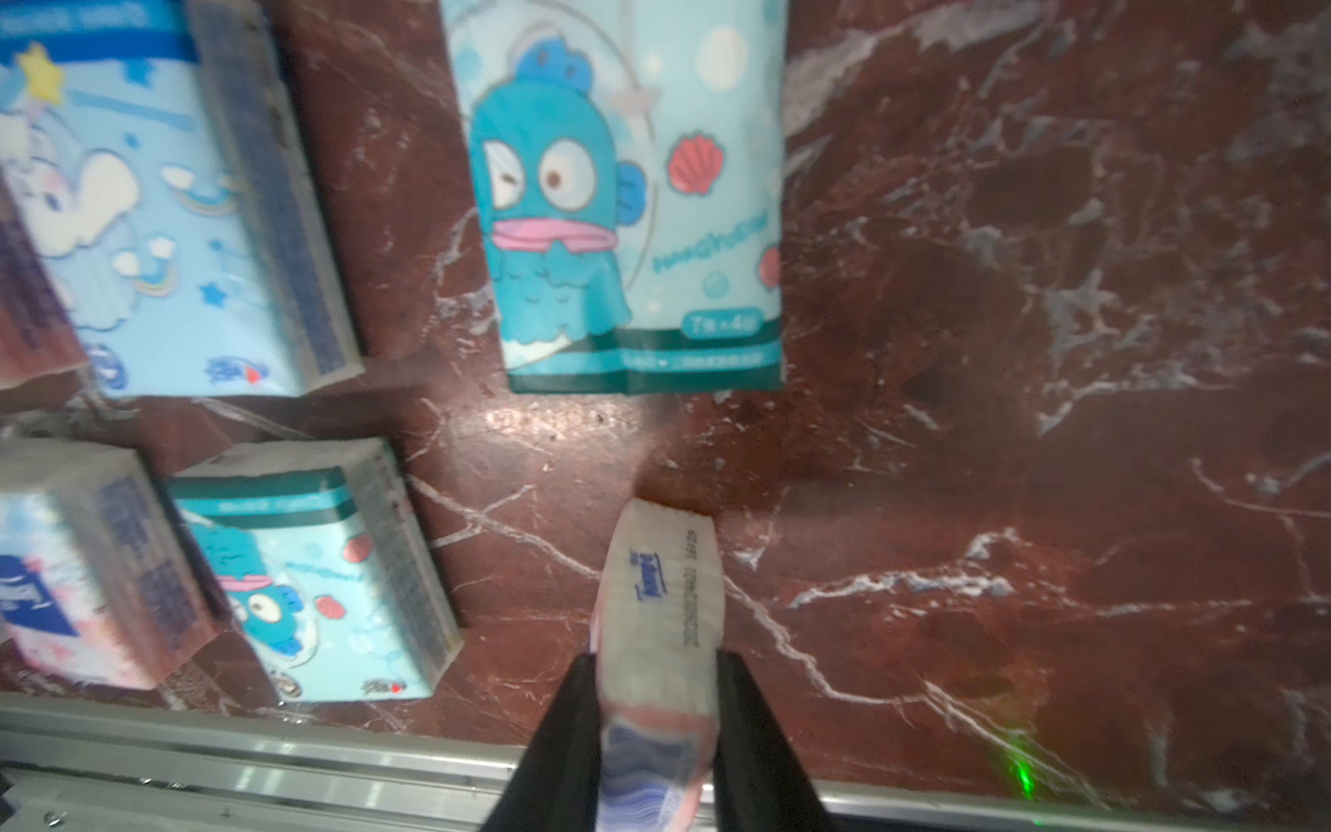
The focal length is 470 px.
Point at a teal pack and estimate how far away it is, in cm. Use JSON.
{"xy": [621, 102], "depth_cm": 7.0}
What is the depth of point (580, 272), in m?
0.08
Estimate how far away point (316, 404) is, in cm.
13.7
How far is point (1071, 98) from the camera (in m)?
0.09
